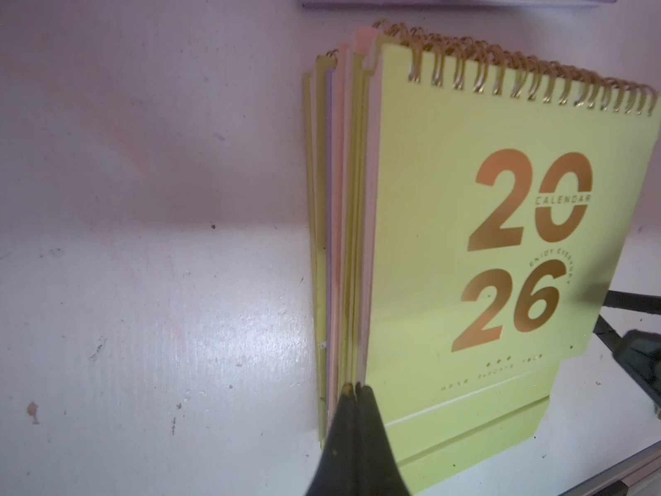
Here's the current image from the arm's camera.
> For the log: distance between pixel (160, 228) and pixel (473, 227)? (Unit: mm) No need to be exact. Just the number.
133
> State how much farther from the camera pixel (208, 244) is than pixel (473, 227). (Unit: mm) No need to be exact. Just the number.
39
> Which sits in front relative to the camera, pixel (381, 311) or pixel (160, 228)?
pixel (381, 311)
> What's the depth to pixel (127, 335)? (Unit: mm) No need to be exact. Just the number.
138
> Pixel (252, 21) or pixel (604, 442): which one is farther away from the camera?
pixel (604, 442)
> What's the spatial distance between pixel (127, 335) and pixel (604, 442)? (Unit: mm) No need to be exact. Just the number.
536
